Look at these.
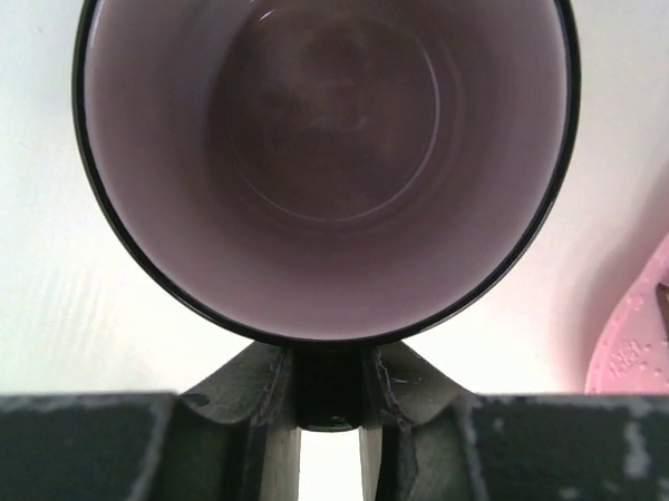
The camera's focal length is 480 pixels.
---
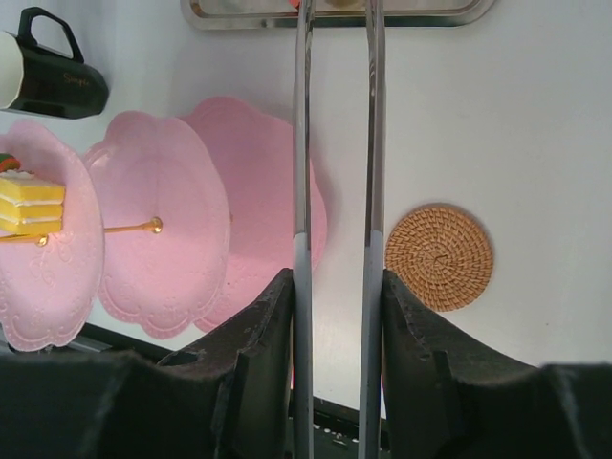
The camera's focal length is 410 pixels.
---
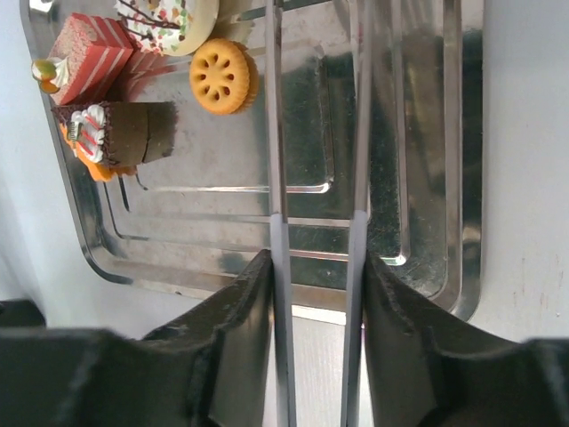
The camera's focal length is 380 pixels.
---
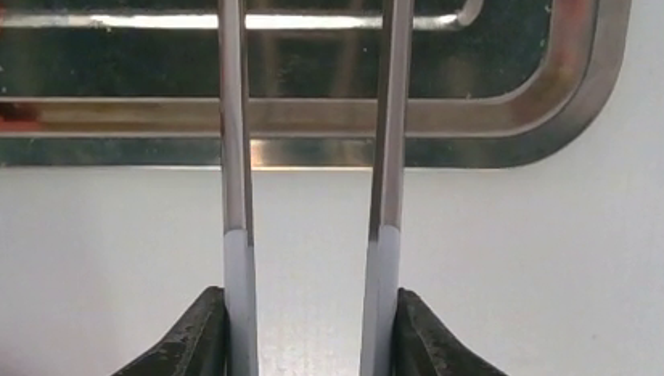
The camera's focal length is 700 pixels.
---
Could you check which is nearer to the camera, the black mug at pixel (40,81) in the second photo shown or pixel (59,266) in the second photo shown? Pixel (59,266) in the second photo shown
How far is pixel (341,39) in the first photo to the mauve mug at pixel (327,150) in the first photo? 3.1 centimetres
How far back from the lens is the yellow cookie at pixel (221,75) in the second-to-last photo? 24.4 centimetres
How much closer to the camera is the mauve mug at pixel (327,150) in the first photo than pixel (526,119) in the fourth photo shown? 7.7 centimetres
